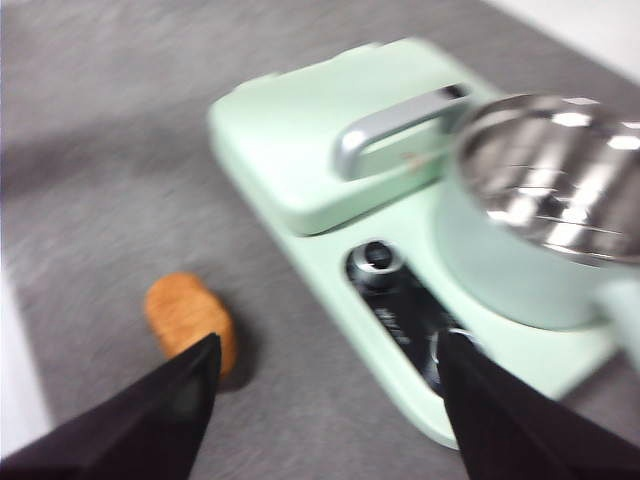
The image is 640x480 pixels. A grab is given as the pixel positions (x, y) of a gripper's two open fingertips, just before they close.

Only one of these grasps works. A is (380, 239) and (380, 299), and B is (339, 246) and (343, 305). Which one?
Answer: A

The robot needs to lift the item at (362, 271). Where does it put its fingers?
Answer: [[344, 269], [404, 260]]

